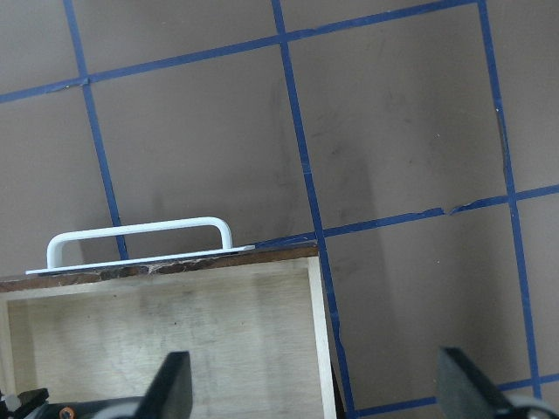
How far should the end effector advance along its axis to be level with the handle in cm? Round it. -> 21 centimeters.
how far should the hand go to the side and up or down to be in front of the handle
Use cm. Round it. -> Left by 21 centimeters, up by 1 centimeter.
